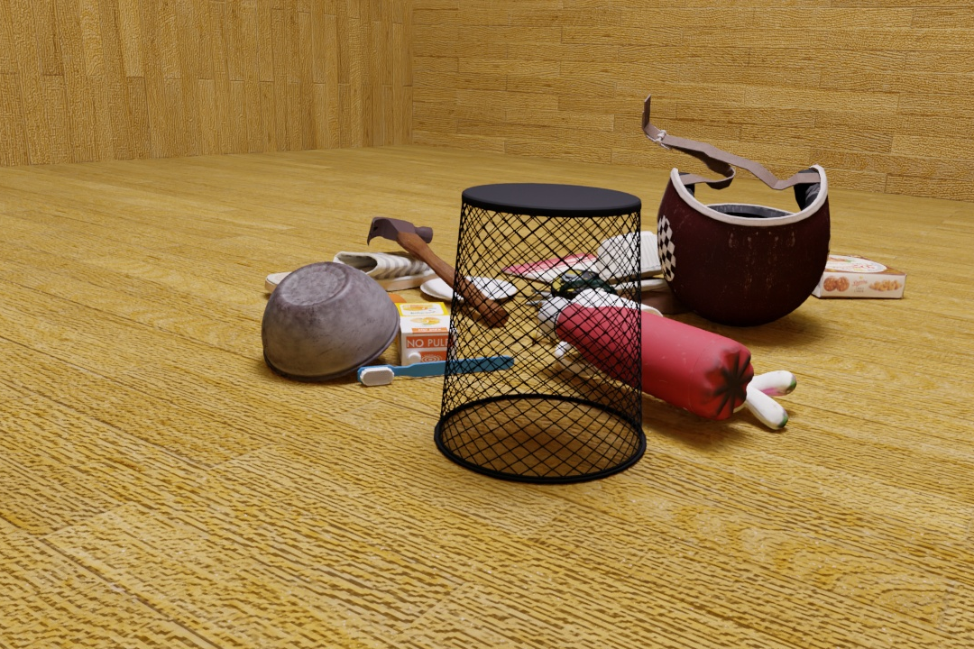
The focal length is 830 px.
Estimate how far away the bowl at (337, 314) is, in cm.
84.9
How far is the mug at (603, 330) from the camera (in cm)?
90.2
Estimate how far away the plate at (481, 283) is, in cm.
117.4
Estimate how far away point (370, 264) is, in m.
1.158
